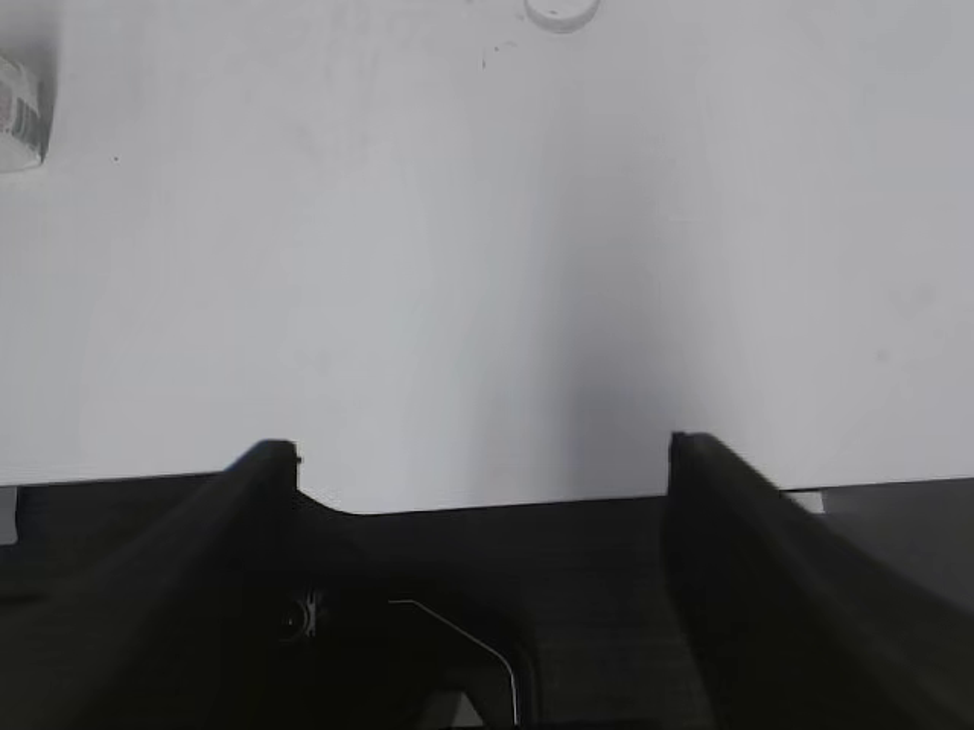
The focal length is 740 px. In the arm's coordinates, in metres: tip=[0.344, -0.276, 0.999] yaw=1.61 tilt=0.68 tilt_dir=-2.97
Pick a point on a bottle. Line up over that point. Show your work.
Bottle: at (19, 114)
Going straight down, the gripper lands at: (530, 512)
Offset right in the image ≈ -0.249 m
Offset up in the image ≈ 0.199 m
Image right, in the arm's axes = (cos(yaw), sin(yaw)) = (cos(1.61), sin(1.61)) = (-0.039, 0.999)
Image up, in the arm's axes = (-sin(yaw), cos(yaw)) = (-0.999, -0.039)
Move = offset right · image right + offset up · image up = -0.249 · (-0.039, 0.999) + 0.199 · (-0.999, -0.039) = (-0.189, -0.257) m
Target = tip + move = (0.344, -0.276) + (-0.189, -0.257) = (0.155, -0.533) m
Distance to move = √((-0.189)² + (-0.257)²) = 0.319 m
Lined up before moving (within 0.02 m)? 0.319 ≥ 0.02, so no
